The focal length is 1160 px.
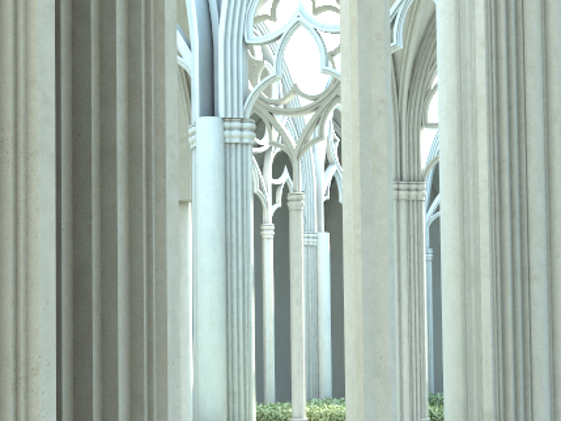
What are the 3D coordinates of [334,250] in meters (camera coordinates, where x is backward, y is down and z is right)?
(-30.89, 1.06, 1.42)

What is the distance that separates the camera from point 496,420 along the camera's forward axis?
17.8 feet

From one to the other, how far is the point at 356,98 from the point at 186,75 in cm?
1366

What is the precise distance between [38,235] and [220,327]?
9533 millimetres

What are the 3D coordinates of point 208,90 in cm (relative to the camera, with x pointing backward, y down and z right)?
(-1239, -123, -73)

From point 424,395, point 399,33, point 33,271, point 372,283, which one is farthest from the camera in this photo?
point 424,395

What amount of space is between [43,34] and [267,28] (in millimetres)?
18842

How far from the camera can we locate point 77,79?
105 inches

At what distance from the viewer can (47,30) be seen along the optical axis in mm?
2350

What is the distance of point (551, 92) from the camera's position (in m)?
5.75

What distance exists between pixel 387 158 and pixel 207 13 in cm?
847

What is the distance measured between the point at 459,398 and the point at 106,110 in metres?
3.51

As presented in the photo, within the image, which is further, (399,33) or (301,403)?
(301,403)

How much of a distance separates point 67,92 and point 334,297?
92.7 feet

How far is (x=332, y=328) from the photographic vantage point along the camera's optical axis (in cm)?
3064

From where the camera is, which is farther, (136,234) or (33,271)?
(136,234)

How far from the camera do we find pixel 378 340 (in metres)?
4.26

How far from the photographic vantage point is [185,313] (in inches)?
698

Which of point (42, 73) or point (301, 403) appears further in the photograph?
point (301, 403)

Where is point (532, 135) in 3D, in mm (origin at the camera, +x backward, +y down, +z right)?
(-5681, -375, 1244)

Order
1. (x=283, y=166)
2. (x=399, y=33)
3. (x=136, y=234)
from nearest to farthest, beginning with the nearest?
1. (x=136, y=234)
2. (x=399, y=33)
3. (x=283, y=166)

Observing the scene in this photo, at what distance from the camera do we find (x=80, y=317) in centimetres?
259

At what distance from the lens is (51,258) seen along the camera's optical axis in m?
2.30
